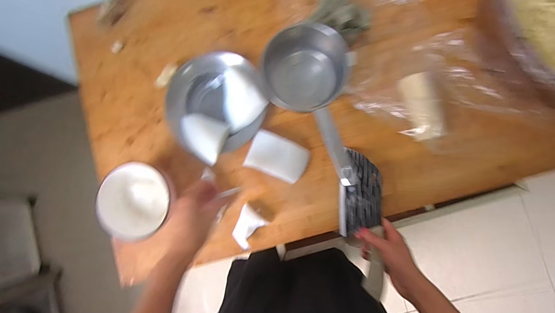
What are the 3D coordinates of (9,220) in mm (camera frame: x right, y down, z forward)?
(-1180, 282, 1173)

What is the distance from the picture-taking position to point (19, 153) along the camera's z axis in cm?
120.9

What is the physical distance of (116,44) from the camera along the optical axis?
0.595m

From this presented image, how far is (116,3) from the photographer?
593 millimetres

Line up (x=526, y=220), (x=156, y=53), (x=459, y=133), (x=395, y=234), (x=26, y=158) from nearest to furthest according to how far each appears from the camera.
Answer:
(x=395, y=234) < (x=459, y=133) < (x=156, y=53) < (x=526, y=220) < (x=26, y=158)

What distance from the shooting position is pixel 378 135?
536mm

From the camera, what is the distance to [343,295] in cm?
45.0

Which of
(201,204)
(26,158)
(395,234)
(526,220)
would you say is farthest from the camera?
(26,158)

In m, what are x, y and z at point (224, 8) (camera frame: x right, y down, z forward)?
(-0.117, -0.325, 0.585)

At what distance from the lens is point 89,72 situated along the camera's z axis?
59.6 centimetres

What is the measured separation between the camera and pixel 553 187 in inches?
46.85

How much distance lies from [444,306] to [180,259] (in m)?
0.361

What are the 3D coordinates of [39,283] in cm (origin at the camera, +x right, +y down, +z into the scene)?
(-110.4, 58.8, 123.6)

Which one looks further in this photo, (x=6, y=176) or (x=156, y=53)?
(x=6, y=176)

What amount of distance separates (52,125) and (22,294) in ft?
2.567

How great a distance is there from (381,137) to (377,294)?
0.287 metres

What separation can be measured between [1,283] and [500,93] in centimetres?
185.5

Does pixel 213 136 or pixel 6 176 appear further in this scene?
pixel 6 176

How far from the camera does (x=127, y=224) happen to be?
0.533 meters

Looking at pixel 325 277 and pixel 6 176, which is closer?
pixel 325 277

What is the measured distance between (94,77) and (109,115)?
0.096 meters

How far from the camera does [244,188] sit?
561 millimetres

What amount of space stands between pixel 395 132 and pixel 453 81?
148 mm
